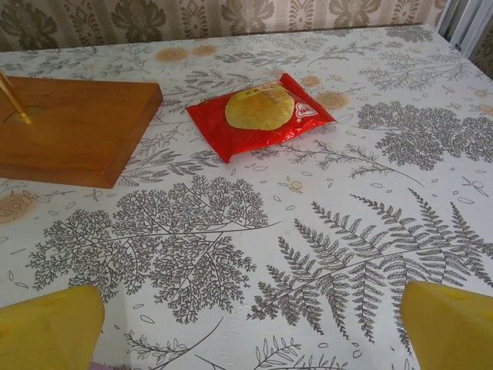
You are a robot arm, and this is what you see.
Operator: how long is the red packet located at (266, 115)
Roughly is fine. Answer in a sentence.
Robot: Along its longest axis, the red packet located at (266, 115) measures 0.10 m.
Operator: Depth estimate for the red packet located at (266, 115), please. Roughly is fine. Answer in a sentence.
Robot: Looking through the camera, the red packet located at (266, 115) is about 0.25 m away.
